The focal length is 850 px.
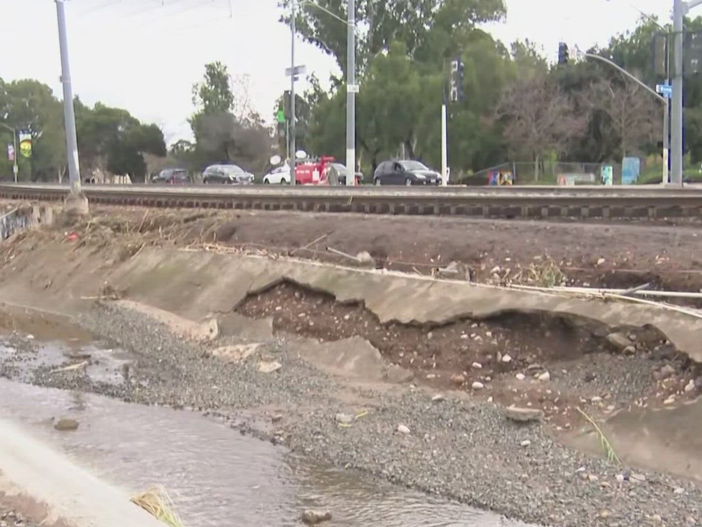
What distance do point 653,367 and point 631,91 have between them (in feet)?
153

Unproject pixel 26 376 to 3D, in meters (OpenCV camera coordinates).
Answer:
(-4.39, 1.53, 11.67)

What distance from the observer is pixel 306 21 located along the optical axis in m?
64.7

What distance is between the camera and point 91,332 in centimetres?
1499

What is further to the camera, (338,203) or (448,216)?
(338,203)

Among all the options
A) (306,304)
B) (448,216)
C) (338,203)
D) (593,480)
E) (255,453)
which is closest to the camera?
(593,480)

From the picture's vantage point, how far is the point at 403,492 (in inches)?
264

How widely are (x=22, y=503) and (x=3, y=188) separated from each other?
3465cm

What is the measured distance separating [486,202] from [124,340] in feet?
23.2

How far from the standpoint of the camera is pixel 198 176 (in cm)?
6517

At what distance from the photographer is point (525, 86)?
2064 inches

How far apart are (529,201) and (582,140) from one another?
40281 millimetres

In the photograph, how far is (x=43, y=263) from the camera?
832 inches

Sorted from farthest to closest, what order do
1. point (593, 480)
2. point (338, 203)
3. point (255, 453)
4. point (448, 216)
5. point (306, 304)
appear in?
point (338, 203) → point (448, 216) → point (306, 304) → point (255, 453) → point (593, 480)

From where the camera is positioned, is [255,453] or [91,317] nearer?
[255,453]

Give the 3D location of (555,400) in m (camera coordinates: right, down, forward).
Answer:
(1.94, 1.30, 8.00)

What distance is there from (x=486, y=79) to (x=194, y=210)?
37859mm

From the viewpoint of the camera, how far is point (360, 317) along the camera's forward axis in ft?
36.5

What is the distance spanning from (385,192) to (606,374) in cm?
1399

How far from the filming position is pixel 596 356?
8.46 m

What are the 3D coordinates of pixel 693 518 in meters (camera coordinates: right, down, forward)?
(2.31, 1.72, 5.64)

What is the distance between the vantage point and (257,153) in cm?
7571

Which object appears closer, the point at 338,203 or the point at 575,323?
the point at 575,323
